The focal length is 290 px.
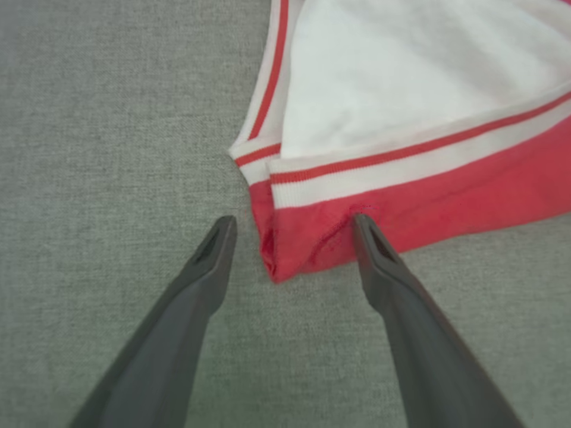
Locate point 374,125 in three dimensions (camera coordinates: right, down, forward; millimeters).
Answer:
(35, -35, 114)

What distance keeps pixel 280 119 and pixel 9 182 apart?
10.2 centimetres

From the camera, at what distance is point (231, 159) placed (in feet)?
0.35

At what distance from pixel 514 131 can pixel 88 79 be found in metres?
0.17

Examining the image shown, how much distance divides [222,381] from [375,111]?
0.373 ft

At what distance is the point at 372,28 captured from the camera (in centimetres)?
12.1

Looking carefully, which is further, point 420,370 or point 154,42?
point 154,42

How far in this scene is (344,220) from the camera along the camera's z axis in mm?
106

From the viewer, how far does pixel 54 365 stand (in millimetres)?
93

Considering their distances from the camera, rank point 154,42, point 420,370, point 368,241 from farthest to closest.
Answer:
point 154,42 > point 368,241 > point 420,370

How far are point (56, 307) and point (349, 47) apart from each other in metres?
0.15

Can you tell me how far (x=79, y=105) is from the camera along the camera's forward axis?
4.20 inches

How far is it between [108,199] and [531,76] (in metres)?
0.18

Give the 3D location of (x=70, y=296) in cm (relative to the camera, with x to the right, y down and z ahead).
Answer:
(-7.2, 2.8, 9.6)

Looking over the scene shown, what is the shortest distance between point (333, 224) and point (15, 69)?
14.0 cm

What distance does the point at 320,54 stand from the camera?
11.6 centimetres

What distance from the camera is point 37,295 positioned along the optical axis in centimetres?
9.5

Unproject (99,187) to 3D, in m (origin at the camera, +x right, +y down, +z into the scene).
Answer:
(-0.067, -0.009, 0.102)

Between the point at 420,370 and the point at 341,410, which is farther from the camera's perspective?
the point at 341,410

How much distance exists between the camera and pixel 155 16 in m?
0.12

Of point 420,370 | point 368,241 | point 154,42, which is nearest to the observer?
point 420,370

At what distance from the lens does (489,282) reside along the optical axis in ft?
0.35
